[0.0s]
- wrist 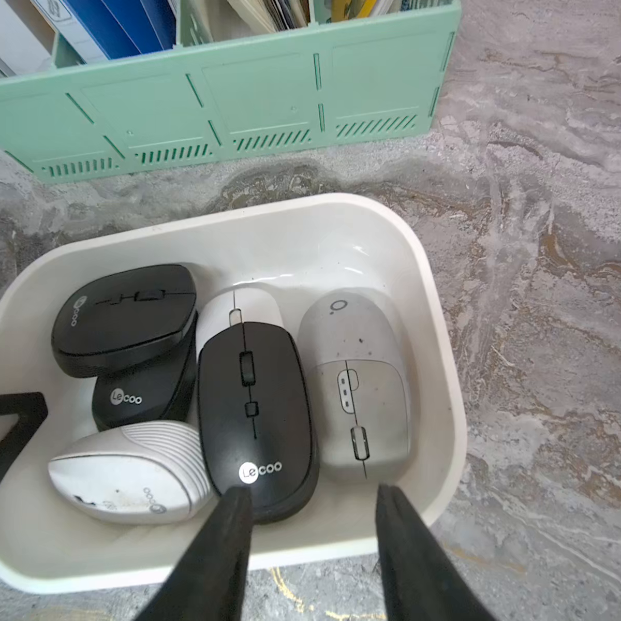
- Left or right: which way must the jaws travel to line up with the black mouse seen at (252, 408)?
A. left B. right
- A
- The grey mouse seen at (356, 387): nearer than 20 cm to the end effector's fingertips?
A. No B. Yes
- B
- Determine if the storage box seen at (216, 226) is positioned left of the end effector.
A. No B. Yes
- B
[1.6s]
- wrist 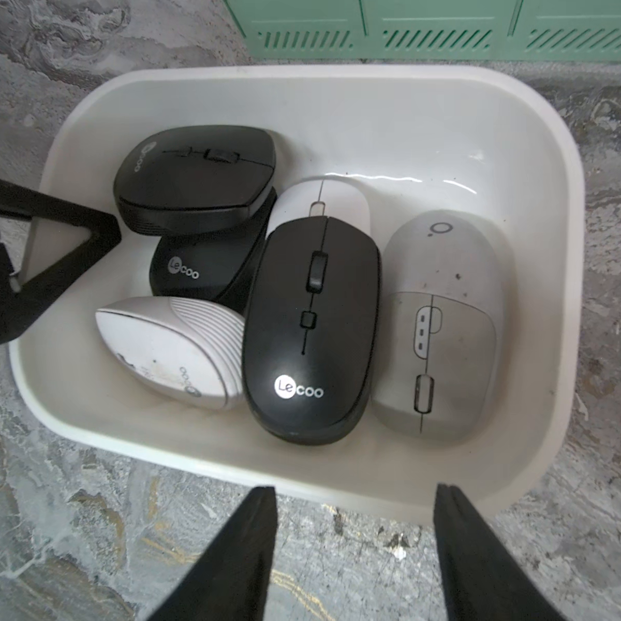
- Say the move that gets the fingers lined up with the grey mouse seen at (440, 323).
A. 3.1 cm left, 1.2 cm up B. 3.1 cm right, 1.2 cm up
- B
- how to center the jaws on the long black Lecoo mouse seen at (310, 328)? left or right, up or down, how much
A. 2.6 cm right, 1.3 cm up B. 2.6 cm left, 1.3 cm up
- B
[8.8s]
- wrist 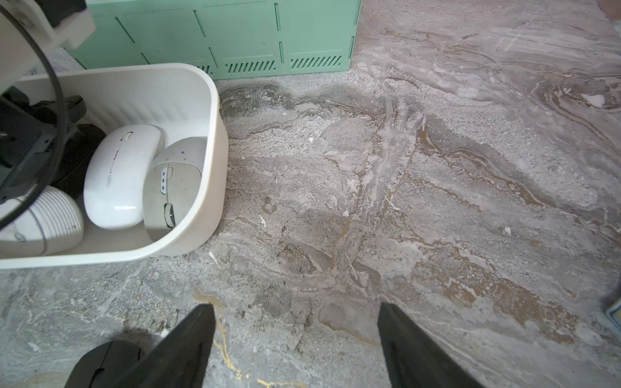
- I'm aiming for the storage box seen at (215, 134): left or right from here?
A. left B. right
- A
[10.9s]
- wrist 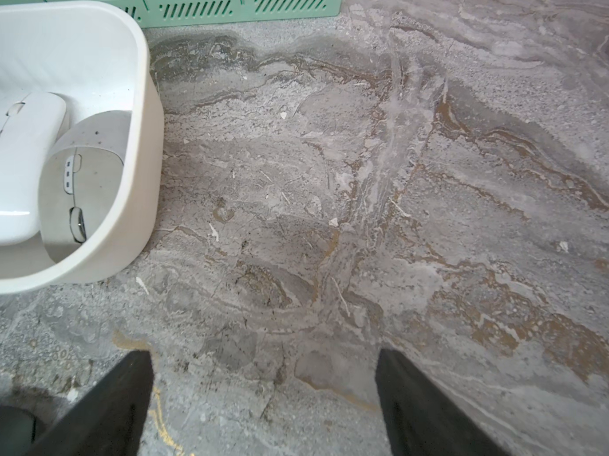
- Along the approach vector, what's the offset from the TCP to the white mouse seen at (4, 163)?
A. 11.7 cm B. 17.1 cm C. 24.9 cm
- A
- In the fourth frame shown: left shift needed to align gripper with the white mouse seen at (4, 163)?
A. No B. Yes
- B
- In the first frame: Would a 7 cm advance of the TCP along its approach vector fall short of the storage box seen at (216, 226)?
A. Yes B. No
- A
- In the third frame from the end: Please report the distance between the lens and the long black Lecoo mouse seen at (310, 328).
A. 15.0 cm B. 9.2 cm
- A
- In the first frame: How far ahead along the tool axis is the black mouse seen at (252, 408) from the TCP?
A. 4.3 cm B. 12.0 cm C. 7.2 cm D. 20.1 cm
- C
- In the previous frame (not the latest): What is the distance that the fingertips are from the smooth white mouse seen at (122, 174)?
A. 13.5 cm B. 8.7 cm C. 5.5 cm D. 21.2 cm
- D
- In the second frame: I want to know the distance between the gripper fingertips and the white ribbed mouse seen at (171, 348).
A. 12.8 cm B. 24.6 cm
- A
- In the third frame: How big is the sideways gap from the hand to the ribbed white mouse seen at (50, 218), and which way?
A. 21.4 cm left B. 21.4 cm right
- A
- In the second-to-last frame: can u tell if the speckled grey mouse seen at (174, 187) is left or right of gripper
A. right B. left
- B
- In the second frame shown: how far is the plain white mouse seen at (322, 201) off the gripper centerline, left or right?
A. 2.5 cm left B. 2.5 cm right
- A
